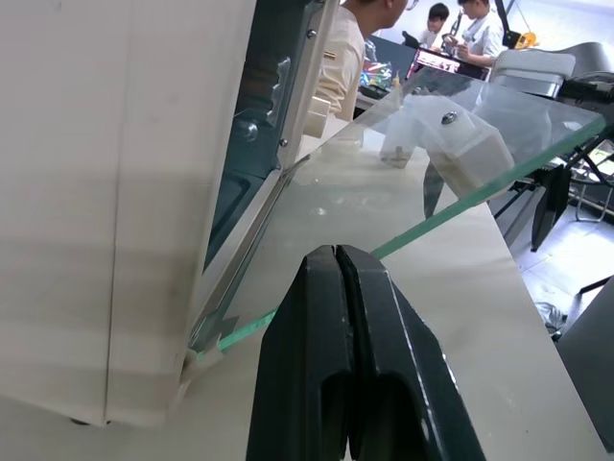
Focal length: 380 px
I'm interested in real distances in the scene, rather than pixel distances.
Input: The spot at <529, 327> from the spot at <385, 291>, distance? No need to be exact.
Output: About 26cm.
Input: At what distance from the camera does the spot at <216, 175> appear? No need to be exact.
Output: About 8cm.
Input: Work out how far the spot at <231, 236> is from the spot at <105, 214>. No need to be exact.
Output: About 15cm.
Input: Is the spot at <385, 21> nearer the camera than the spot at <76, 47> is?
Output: No.
